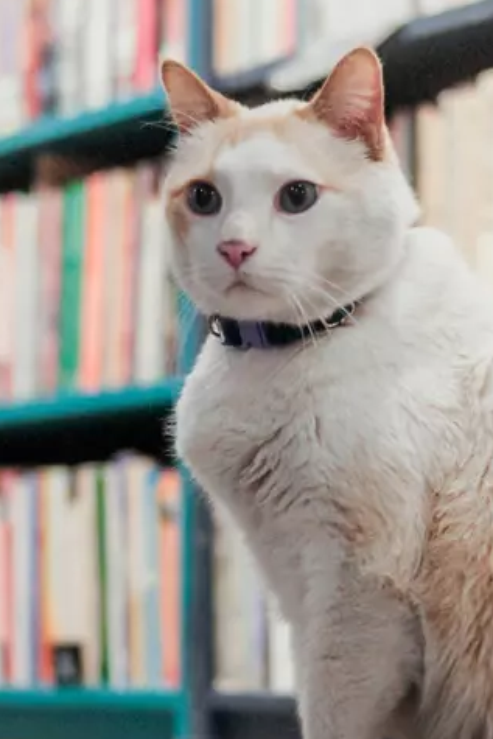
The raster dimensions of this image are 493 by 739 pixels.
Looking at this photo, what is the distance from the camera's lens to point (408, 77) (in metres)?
1.68

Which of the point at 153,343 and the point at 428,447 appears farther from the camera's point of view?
the point at 153,343

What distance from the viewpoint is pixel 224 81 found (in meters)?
1.77

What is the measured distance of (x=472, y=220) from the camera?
4.92 feet

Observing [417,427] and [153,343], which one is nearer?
[417,427]

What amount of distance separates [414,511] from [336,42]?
885 millimetres

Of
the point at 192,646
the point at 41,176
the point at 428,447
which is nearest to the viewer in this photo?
the point at 428,447

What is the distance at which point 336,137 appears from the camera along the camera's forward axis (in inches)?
38.2

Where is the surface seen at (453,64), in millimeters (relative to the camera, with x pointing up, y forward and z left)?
(353, 1647, -240)

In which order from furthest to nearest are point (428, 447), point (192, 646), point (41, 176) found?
point (41, 176), point (192, 646), point (428, 447)

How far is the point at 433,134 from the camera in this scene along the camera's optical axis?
1561 millimetres

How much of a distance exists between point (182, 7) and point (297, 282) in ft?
3.30

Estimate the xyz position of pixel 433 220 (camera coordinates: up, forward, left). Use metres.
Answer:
(0.16, 1.54, -0.20)

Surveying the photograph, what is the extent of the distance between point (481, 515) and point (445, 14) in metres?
0.83

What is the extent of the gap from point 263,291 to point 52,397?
1.02 meters

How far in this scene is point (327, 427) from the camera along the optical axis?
0.89m

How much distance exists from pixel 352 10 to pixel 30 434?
83cm

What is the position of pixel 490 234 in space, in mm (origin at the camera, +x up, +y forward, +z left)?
(142, 1482, -256)

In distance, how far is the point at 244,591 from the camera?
1.69m

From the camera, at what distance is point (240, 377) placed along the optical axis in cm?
95

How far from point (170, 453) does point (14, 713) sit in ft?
1.53

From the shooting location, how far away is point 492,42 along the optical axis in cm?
159

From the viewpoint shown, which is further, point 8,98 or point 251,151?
point 8,98
